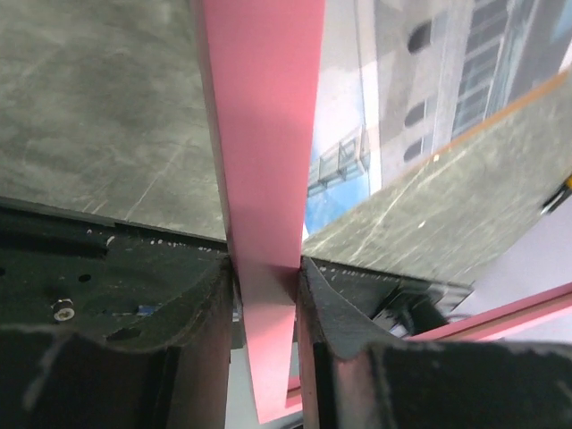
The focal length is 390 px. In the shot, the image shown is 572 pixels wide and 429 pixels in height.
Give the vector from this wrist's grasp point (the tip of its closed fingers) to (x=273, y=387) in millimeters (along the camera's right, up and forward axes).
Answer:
(0, -75, 57)

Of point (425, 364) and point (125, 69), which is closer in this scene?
point (425, 364)

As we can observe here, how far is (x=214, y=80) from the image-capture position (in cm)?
7.4

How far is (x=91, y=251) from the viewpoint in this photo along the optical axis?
0.207m

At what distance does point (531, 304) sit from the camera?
1.045 feet

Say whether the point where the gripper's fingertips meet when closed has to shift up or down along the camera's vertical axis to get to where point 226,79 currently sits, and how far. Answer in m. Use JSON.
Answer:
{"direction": "up", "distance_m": 0.044}

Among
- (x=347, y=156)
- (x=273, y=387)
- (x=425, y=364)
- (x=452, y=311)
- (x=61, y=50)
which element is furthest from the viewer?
(x=452, y=311)

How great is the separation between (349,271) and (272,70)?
1.164 ft

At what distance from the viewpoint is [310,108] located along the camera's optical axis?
0.084m

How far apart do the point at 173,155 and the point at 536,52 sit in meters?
0.296

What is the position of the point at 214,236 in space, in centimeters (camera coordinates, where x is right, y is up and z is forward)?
(-4.8, -1.5, 25.9)

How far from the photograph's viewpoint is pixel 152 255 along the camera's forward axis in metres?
0.237

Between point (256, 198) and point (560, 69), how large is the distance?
14.94 inches

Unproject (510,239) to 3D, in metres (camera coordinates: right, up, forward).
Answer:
(0.410, -0.047, 0.700)

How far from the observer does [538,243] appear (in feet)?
2.476

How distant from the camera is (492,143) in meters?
0.385

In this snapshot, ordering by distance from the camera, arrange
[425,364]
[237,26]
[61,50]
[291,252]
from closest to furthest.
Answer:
[425,364] → [237,26] → [291,252] → [61,50]

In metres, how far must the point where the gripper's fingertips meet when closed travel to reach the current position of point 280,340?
0.038

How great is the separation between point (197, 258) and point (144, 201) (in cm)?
6.7

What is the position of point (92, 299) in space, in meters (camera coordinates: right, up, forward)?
(-0.116, -0.051, 0.230)

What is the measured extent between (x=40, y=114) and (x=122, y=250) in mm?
92

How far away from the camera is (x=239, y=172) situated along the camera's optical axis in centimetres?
9.2

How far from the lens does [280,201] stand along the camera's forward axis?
10.2cm

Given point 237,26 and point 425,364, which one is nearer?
point 425,364

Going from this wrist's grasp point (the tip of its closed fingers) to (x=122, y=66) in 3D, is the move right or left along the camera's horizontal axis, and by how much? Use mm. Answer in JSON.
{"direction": "left", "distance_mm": 60}

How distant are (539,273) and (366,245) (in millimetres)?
550

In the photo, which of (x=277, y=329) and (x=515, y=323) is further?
(x=515, y=323)
